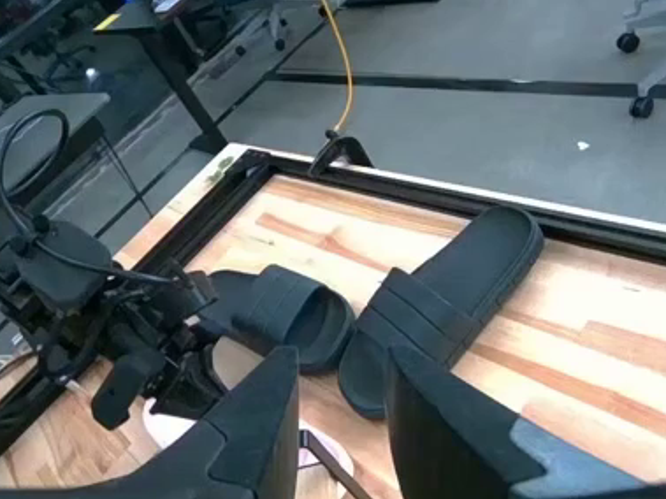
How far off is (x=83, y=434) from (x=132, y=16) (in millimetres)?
2397

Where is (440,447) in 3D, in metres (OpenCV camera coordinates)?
(0.014, 0.027, 0.077)

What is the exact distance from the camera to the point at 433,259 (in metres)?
0.561

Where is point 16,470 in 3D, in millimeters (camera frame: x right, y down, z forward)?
(-386, 269, 657)

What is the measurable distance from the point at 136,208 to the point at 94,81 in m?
1.334

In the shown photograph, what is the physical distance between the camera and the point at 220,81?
3.955m

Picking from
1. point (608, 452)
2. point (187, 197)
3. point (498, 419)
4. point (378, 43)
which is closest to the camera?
point (498, 419)

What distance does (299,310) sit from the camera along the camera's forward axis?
0.569 metres

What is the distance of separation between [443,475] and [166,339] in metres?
0.411

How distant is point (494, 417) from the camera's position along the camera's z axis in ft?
0.249

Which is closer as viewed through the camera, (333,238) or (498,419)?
(498,419)

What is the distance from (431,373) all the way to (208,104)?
3905 mm

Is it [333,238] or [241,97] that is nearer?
[333,238]

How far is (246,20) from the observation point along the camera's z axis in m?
4.403

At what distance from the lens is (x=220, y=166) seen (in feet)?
3.172

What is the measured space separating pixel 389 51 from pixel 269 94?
759 millimetres

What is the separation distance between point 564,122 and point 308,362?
6.139 feet

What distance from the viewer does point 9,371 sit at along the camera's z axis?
80.1cm

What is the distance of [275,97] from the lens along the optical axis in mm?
3382

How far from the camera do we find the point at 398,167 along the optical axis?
7.755 feet

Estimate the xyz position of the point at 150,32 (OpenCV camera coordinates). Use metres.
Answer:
(-0.787, -0.929, 2.434)

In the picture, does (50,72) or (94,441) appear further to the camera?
(50,72)

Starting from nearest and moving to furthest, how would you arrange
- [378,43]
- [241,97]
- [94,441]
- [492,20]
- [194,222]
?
[94,441]
[194,222]
[492,20]
[378,43]
[241,97]
